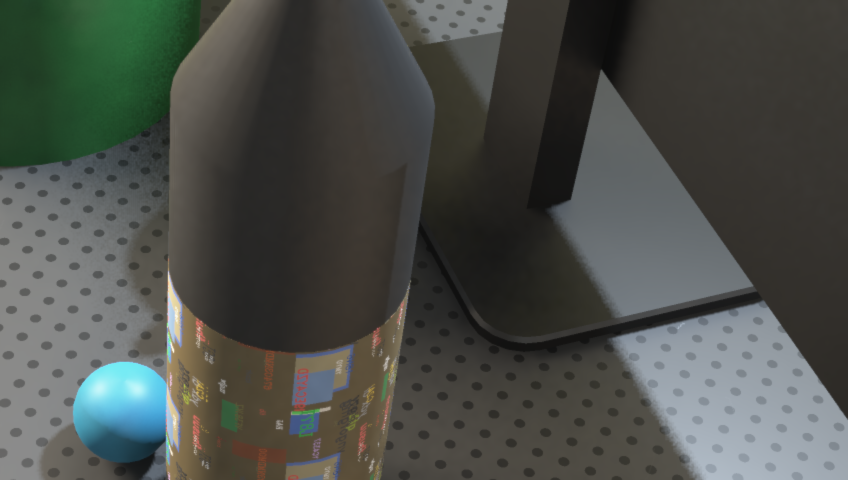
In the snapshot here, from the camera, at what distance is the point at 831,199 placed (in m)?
0.684

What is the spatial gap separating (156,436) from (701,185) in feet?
0.847

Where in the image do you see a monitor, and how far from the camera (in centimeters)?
(620, 204), 90.3 centimeters

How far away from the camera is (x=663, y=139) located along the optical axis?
80.1 centimetres

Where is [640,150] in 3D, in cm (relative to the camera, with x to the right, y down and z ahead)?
(11.4, -4.7, 93.5)

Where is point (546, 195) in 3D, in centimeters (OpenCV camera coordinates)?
(6.1, -2.2, 89.2)

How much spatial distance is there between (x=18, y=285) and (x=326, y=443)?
240 mm

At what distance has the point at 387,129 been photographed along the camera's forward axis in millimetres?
568

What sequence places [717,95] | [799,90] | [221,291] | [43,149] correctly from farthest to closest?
[43,149] > [717,95] > [799,90] > [221,291]

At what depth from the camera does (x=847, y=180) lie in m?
0.672

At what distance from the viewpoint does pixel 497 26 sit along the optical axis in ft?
3.325

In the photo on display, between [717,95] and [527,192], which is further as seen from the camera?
[527,192]

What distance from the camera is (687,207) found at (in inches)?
35.72

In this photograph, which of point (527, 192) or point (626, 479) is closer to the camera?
point (626, 479)

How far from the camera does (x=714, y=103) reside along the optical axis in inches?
29.64

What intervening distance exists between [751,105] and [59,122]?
34.7cm

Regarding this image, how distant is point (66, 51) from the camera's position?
846 mm

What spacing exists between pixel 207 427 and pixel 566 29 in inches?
10.66
